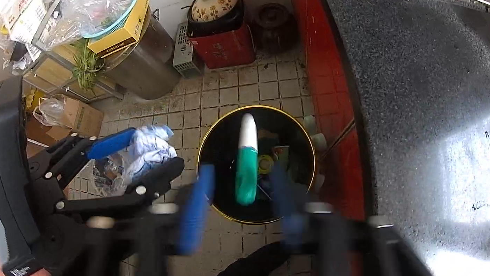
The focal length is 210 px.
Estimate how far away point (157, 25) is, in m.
0.894
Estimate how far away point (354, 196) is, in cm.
27.5
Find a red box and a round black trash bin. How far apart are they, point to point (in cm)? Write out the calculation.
Red box: at (228, 48), depth ≈ 92.1 cm
Round black trash bin: at (220, 143), depth ≈ 50.0 cm
Difference in the image plane ≈ 36.2 cm
Depth difference = 92.1 - 50.0 = 42.1 cm
Total distance = √(difference in the image plane² + depth difference²) = √(36.2² + 42.1²) = 55.5 cm
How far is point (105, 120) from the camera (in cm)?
120.6
